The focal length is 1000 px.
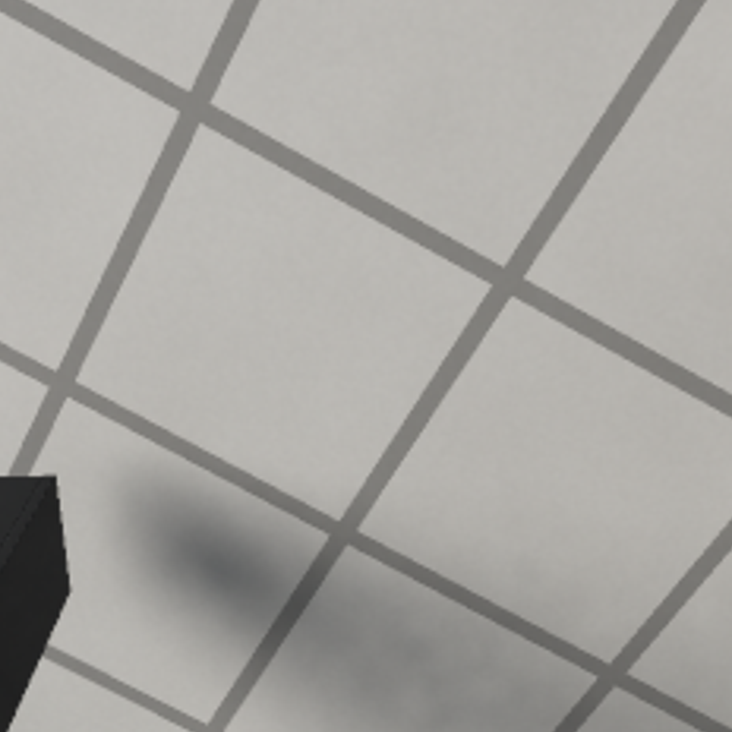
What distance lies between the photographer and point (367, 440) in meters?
0.11

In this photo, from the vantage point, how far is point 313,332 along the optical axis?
10.3 centimetres

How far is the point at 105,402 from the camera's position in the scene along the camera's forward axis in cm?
11.0

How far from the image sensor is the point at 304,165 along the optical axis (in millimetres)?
96

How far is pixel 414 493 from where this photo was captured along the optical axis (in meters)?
0.11

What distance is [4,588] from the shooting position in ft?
0.29

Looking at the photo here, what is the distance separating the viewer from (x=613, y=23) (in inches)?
3.41

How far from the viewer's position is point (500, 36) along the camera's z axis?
3.47 inches
